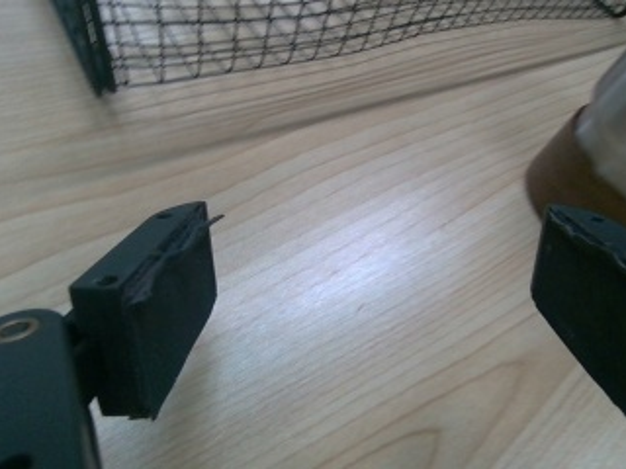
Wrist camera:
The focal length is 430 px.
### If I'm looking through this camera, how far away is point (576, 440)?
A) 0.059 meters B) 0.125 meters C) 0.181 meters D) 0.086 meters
B)

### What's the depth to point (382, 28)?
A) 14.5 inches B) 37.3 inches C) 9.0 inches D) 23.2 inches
C)

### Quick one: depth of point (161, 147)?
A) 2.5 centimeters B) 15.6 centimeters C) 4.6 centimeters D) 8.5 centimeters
B)

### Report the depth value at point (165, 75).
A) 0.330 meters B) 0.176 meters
B)

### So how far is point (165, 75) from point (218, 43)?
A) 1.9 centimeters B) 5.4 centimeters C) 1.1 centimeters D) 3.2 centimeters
D)

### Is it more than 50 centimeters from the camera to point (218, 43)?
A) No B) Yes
A)

